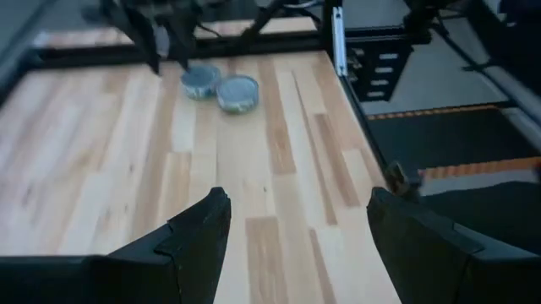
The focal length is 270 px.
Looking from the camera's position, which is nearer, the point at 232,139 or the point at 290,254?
the point at 290,254

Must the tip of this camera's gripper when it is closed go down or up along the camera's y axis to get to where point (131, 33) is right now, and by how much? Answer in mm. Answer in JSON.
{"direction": "up", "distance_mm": 176}

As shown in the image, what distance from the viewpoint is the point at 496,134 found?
1.753 metres

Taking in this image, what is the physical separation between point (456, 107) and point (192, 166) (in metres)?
2.115

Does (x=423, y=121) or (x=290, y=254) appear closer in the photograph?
(x=290, y=254)

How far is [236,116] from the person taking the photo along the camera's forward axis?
1.830ft

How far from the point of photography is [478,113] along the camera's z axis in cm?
188.3

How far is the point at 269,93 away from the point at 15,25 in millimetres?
3333

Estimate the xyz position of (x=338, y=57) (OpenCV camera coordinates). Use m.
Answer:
(0.156, -0.229, 0.648)

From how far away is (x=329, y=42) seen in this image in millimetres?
694

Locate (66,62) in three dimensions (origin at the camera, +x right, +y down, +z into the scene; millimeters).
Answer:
(-502, -223, 658)

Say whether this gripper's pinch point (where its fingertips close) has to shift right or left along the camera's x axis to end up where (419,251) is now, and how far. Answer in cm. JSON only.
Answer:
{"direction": "right", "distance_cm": 2.9}

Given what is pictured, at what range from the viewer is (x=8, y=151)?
0.492 m

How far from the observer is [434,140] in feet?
5.575

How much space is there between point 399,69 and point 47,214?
0.863 m

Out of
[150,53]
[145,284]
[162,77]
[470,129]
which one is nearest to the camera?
[145,284]

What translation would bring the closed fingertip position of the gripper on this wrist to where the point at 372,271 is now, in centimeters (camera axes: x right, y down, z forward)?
(12.4, 13.9, 25.8)

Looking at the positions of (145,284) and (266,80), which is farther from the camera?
(266,80)

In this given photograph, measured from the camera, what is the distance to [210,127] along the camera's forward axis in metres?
0.536

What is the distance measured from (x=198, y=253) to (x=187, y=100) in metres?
0.559

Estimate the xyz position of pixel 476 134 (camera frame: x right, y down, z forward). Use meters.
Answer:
(1.309, -0.127, 1.743)

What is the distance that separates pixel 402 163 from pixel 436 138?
1.542m

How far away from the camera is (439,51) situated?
2462mm

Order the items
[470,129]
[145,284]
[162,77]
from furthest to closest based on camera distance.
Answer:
[470,129]
[162,77]
[145,284]

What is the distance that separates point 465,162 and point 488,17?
2207 millimetres

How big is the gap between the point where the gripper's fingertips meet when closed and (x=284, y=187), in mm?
344

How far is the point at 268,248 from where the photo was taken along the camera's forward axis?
386 millimetres
